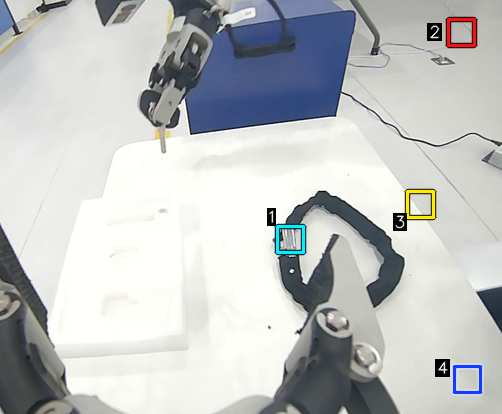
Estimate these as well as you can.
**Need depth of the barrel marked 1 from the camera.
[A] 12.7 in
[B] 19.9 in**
B

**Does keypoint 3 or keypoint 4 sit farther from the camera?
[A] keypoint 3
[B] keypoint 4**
A

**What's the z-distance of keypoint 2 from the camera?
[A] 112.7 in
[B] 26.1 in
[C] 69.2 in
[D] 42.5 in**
A

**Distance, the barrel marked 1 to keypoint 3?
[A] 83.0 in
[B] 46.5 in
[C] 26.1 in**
B

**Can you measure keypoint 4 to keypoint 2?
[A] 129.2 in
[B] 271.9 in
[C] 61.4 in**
A

